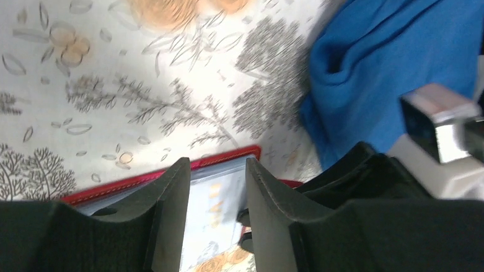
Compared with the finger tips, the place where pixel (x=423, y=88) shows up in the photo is higher.
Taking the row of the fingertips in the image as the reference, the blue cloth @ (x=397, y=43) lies above it.
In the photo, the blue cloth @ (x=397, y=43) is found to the right of the gripper.
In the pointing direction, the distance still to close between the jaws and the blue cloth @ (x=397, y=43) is 0.112 m.
